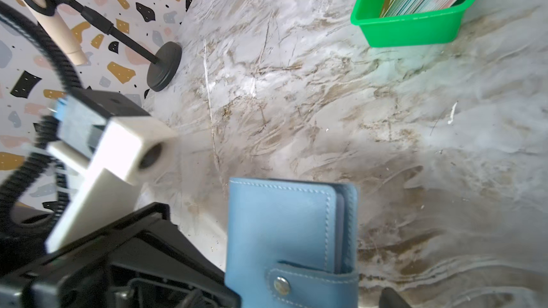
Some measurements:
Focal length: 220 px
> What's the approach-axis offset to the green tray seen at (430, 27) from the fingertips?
Around 0.15 metres forward.
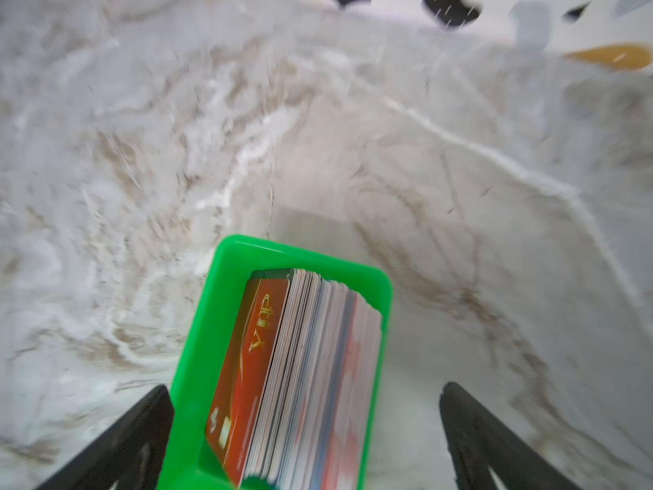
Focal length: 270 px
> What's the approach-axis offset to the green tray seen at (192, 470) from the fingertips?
Around 0.02 metres forward.
